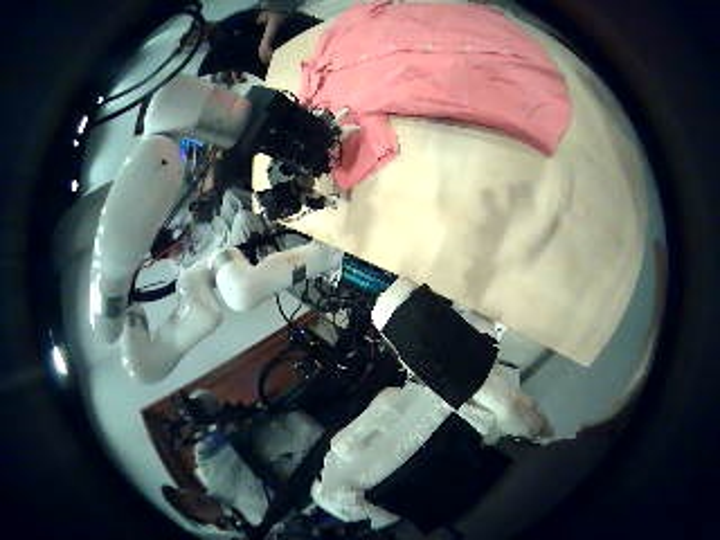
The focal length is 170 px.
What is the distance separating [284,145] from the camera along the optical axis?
0.185m

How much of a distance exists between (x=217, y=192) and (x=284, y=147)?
1853 mm

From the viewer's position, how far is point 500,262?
0.234 meters

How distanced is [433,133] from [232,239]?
1.580 meters

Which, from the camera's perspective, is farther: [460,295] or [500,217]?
[460,295]

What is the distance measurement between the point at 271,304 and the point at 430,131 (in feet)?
6.858

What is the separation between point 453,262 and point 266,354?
1.680 meters

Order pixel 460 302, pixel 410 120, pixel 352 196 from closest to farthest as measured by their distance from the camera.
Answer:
pixel 410 120, pixel 460 302, pixel 352 196

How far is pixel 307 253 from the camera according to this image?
0.444 meters

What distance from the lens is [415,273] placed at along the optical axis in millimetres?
342

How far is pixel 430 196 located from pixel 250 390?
172.0 centimetres

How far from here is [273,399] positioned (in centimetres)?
52.4

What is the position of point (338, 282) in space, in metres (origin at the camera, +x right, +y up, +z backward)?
(-0.052, -0.056, -0.560)

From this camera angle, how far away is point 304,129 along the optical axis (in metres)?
0.192

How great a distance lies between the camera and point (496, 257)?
0.777ft

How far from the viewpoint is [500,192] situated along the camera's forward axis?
0.202 m

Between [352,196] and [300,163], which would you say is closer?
[300,163]

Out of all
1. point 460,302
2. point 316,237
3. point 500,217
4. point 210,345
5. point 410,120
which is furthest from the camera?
point 210,345

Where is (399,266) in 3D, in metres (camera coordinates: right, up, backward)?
(0.097, -0.003, -0.359)

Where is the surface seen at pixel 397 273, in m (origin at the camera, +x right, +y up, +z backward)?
(0.094, -0.018, -0.368)

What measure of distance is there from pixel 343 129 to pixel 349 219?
197 millimetres

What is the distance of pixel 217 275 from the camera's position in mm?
309
